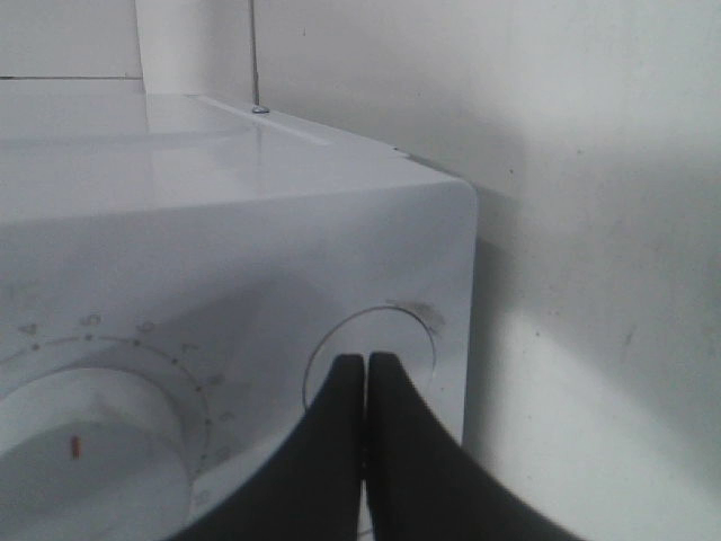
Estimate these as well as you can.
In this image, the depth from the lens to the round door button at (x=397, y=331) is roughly 13.4 centimeters.
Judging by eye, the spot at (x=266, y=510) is 6.5 centimeters from the camera.
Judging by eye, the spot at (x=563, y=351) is 13.8 centimeters from the camera.
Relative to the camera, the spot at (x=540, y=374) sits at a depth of 14.7 centimeters.
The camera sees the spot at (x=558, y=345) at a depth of 14.0 centimeters.
